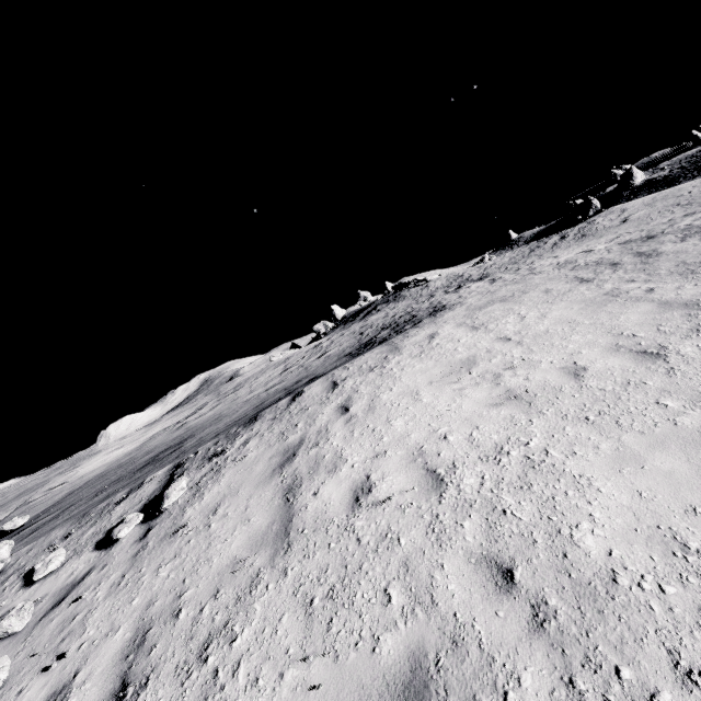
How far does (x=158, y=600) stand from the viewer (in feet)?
15.1

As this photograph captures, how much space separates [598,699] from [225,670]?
3185 millimetres

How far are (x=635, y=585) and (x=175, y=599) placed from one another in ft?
16.4

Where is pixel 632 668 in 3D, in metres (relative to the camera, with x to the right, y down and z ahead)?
(1.91, 2.15, 2.37)

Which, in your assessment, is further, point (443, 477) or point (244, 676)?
point (443, 477)

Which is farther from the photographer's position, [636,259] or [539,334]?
[636,259]

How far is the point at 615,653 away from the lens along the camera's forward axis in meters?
2.47

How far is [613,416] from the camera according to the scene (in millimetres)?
4566

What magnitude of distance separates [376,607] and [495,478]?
77.9 inches

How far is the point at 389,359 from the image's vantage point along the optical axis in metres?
8.96

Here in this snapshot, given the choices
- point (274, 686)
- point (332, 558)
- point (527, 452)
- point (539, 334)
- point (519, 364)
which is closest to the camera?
point (274, 686)

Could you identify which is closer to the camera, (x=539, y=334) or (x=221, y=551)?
(x=221, y=551)

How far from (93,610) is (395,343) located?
827 centimetres

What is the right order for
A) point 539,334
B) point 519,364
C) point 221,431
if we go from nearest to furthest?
point 519,364, point 539,334, point 221,431

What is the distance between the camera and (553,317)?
847 cm

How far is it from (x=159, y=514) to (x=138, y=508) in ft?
2.89

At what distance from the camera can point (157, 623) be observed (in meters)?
4.28

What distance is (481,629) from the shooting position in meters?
2.91

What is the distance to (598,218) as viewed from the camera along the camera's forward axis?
2773 centimetres

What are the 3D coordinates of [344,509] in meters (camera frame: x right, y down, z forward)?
(-0.08, 2.14, 4.71)

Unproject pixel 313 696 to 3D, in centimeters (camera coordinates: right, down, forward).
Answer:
(-31, 292, 296)

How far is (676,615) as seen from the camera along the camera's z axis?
8.30ft

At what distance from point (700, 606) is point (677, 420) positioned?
2322 mm
